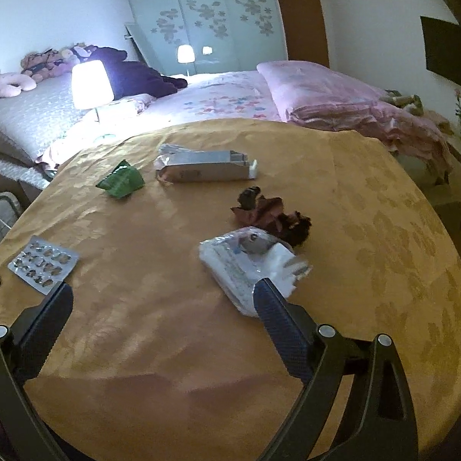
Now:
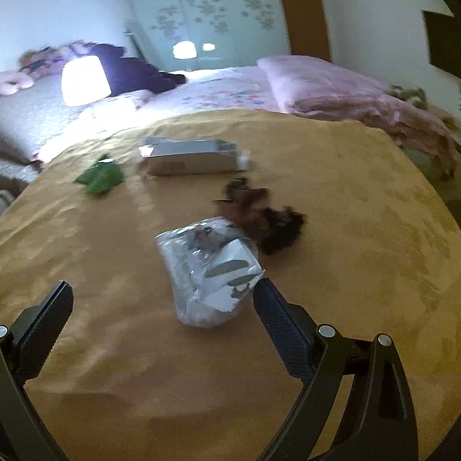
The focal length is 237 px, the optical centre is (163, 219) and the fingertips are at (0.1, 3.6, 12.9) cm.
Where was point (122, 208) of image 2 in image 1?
[145, 212]
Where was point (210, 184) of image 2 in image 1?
[224, 190]
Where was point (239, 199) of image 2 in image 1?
[256, 207]
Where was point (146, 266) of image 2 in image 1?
[177, 264]
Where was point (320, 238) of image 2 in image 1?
[322, 239]
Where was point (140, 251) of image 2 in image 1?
[169, 251]
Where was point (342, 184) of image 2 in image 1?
[341, 191]
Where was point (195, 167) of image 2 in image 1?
[209, 175]
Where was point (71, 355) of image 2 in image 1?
[111, 343]
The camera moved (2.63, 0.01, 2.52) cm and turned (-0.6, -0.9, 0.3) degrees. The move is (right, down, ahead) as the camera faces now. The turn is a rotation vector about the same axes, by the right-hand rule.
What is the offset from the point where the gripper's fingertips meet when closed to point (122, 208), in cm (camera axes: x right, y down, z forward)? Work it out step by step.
Same point in image 1: (145, 212)
Lens distortion: small
Corrected for the turn = (145, 212) rotated by (0.6, 0.9, -0.3) degrees = (149, 210)
Parallax in x = 149 - 122 = 27 px
Pixels from centre = 149 - 163 = -14 px
Depth = (focal length × move right - pixels from centre × move ahead) / parallax = (237 × 2.63 - (-14) × 2.52) / 27 = (623.31 - (-35.28)) / 27 = 658.59 / 27 = 24.4 cm
Right of the camera = (x - centre x) × depth / focal length = (122 - 163) × 24.4 / 237 = -4.2 cm
Down from the camera = (y - centre y) × depth / focal length = (208 - 219) × 24.4 / 237 = -1.1 cm
From the fingertips = (right, down, depth) - fingertips = (-4.2, -1.1, 24.4) - (0.1, 3.6, 12.9) = (-4.3, -4.7, 11.5) cm
Is that point where the fingertips would close? no
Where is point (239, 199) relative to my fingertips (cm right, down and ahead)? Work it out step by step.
Same point in image 1: (256, 207)
Lens distortion: too large to triangulate
Depth by eye ≈ 15.7 cm
Right of the camera ≈ 5.2 cm
Down from the camera ≈ -1.4 cm
From the fingertips = (right, down, depth) - fingertips = (5.2, -1.4, 15.7) - (0.1, 3.6, 12.9) = (5.1, -5.0, 2.8) cm
Is that point where the fingertips would close? no
